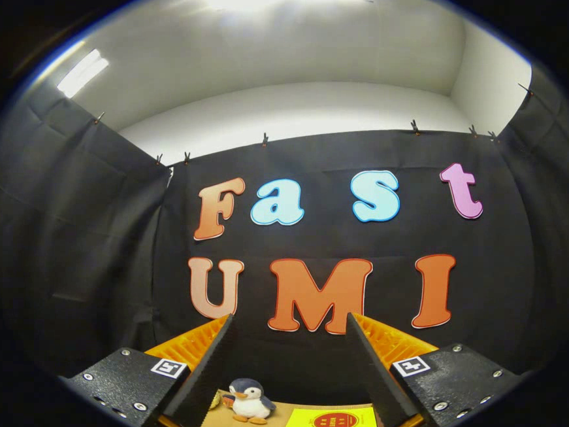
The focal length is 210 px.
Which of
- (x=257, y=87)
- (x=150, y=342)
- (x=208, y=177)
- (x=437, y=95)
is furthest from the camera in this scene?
(x=257, y=87)

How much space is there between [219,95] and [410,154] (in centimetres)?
237.0

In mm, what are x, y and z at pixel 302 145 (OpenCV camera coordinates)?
(87, -385, 1006)

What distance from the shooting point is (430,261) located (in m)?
0.579

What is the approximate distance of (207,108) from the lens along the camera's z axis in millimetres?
2124

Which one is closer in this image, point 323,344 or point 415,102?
point 323,344

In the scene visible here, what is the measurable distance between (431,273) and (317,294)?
0.403 meters

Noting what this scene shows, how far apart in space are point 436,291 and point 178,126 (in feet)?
9.148

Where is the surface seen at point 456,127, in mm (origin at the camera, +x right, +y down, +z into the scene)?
(1480, -904, 1262)

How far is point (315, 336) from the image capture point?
0.619 m

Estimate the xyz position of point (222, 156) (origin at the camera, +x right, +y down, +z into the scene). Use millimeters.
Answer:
(-371, -393, 1208)

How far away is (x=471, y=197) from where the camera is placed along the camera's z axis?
1.948 feet

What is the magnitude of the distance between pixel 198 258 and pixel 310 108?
160.4 centimetres

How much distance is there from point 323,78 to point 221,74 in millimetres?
1106

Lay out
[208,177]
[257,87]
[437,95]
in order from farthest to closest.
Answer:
[257,87] → [437,95] → [208,177]

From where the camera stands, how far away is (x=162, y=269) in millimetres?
996

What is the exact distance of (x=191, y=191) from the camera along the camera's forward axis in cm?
116.9

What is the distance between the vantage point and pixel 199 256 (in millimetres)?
954

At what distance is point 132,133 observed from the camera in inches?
102.29

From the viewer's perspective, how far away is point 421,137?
78.4 centimetres

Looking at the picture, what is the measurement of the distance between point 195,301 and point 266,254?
0.447 meters

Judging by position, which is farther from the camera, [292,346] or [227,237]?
[227,237]

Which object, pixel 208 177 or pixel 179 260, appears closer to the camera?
pixel 179 260
